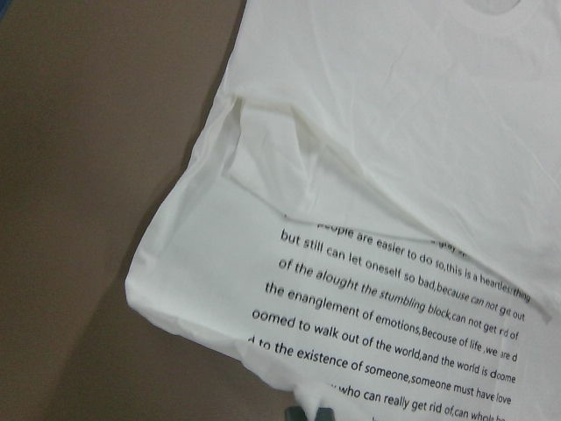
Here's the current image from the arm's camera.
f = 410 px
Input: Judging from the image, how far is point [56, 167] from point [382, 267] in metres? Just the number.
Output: 0.261
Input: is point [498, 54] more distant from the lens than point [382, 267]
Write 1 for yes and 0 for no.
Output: 1
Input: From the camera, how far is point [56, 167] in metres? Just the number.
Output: 0.289
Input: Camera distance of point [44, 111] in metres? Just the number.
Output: 0.288
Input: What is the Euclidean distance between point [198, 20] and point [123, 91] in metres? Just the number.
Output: 0.085
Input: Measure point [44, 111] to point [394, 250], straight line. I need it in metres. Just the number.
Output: 0.288
